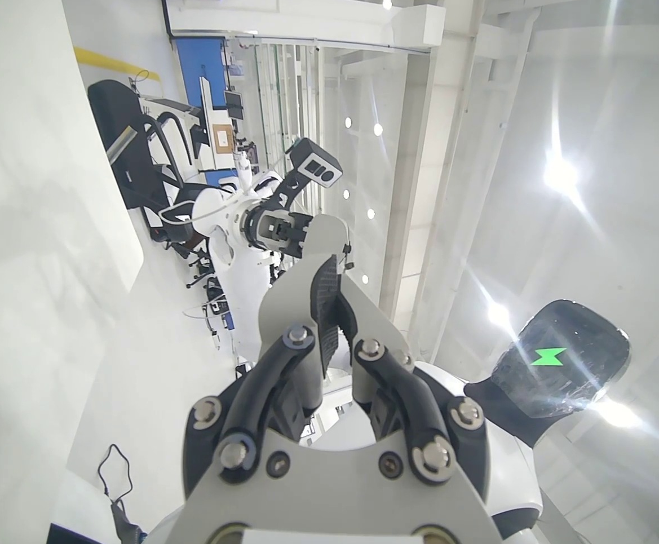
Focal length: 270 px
Query: Which is closest to the camera between the spot at pixel x=262, y=227 and the spot at pixel x=321, y=56?
1: the spot at pixel x=321, y=56
2: the spot at pixel x=262, y=227
Result: 2
Query: In this image, is the spot at pixel x=54, y=317 over 30in away from the camera?
1: No
2: Yes
Result: 1
Query: What's the distance between the spot at pixel x=262, y=227 and the spot at pixel x=133, y=170?
1: 141in
2: 260in
3: 41in
4: 76in
Result: 3
Query: What's the distance from my viewpoint to the spot at pixel x=162, y=5?
1: 293in
2: 991in
3: 160in
4: 539in
Result: 3
Query: Can you tell me whether the spot at pixel x=133, y=170 or the spot at pixel x=513, y=537 is closer to the camera?
1: the spot at pixel x=513, y=537
2: the spot at pixel x=133, y=170
Result: 1
Query: Give me the range from the camera to the spot at pixel x=202, y=18.
1: 154in
2: 234in
Result: 1
Query: What's the spatial distance between the spot at pixel x=54, y=317 and the spot at pixel x=202, y=18?
1: 218in
2: 313in
Result: 1
